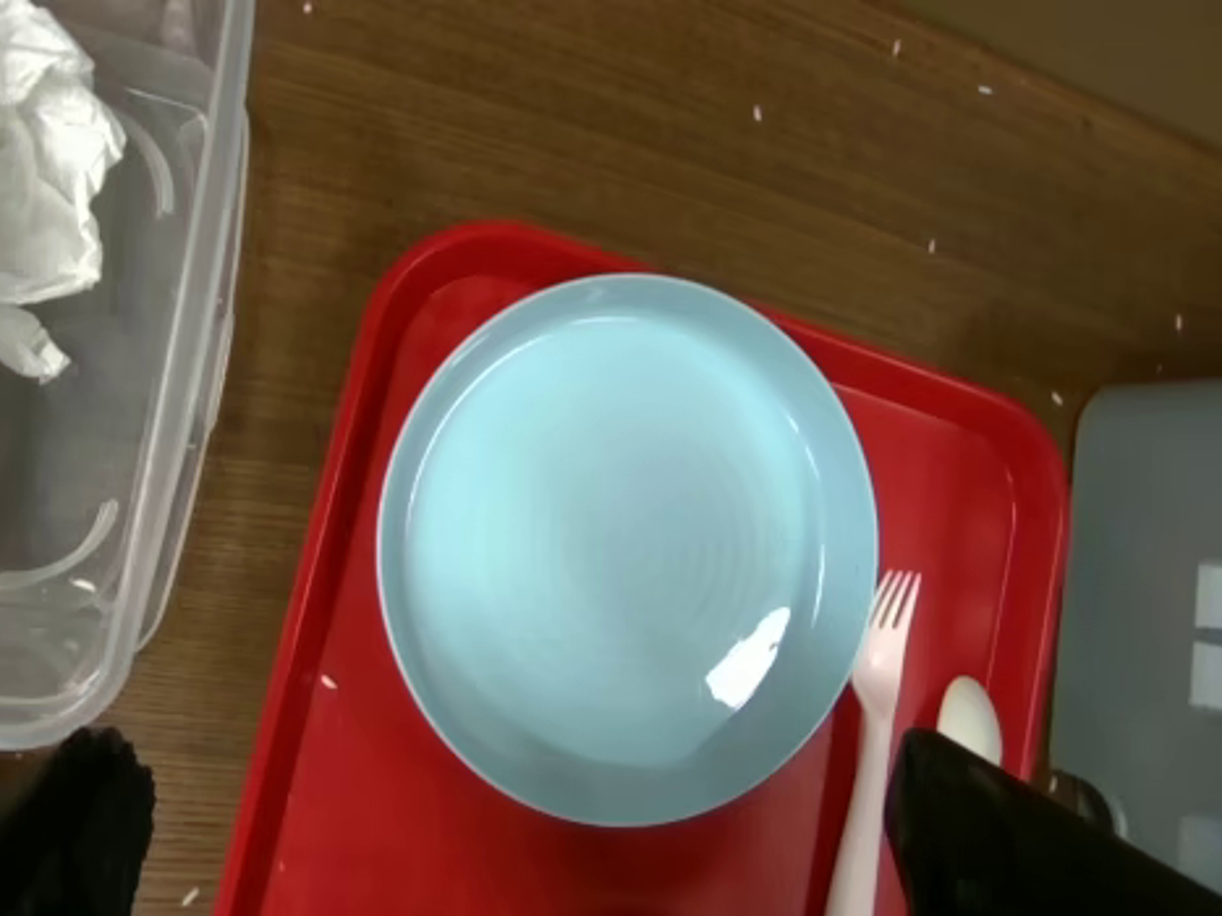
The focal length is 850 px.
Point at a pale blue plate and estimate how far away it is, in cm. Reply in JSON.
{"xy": [631, 524], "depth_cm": 30.4}
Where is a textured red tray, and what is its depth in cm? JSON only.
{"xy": [388, 851], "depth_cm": 27.7}
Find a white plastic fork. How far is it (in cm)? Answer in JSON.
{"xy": [875, 679], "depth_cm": 32.8}
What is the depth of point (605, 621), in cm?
30.0
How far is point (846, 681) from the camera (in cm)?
33.0
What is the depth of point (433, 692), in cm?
27.3
